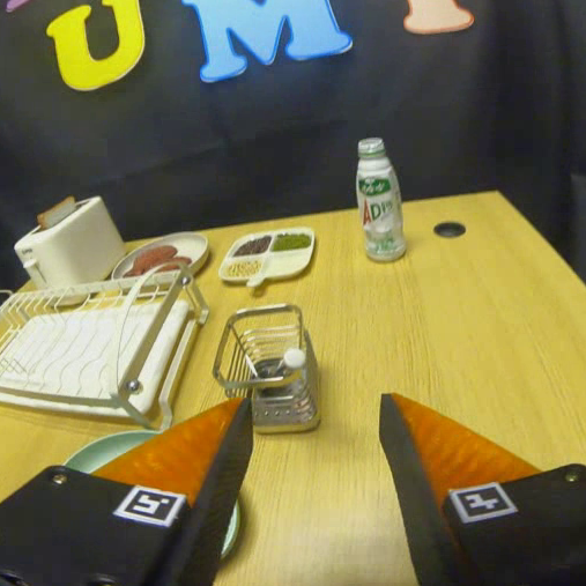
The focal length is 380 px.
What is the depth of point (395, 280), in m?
0.521
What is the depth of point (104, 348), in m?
0.456
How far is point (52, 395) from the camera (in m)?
0.325
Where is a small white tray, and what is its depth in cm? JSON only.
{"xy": [282, 265], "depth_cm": 58.5}
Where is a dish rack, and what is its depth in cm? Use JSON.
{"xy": [76, 351], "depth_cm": 45.3}
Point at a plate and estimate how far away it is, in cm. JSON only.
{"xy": [97, 452], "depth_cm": 25.2}
